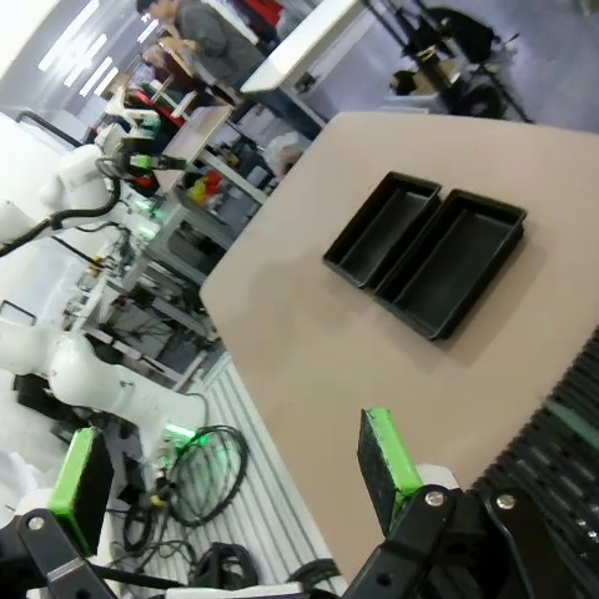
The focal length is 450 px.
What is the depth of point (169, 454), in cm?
102.1
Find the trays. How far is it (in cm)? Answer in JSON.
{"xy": [381, 230], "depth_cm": 68.8}
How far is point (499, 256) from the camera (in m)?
0.460
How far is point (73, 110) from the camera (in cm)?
584.2
